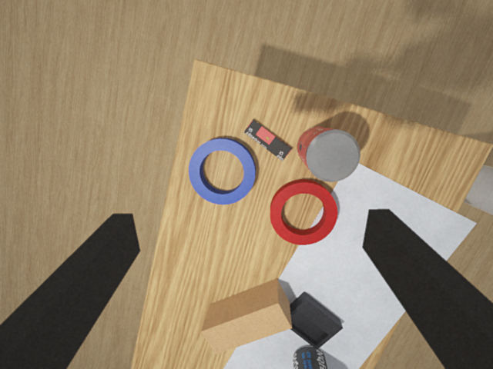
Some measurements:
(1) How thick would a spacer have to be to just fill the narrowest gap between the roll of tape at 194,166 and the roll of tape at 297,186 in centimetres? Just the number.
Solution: 4.3
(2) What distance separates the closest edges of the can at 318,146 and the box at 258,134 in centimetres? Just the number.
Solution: 0.8
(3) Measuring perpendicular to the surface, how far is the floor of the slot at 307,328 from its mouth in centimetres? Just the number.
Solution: 1.1
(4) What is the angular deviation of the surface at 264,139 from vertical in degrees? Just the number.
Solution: 90
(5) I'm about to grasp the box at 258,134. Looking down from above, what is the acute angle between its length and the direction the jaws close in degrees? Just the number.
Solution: 37
